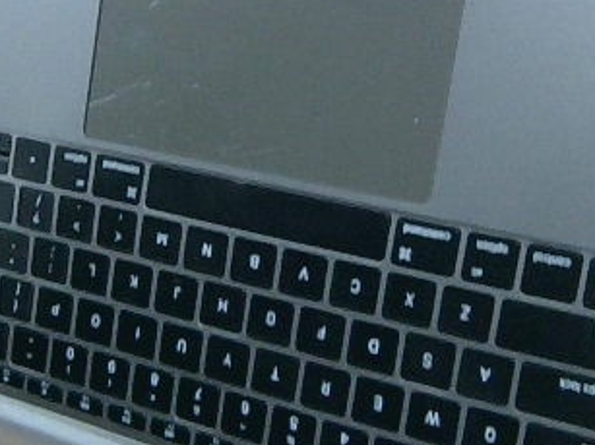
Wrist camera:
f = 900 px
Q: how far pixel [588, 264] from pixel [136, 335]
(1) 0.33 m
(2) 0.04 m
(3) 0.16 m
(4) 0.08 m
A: 3
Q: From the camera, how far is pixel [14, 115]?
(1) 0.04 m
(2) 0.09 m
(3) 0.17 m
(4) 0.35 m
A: 4
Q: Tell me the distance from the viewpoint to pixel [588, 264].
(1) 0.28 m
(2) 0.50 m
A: 1
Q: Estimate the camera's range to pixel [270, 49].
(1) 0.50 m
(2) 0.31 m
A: 2
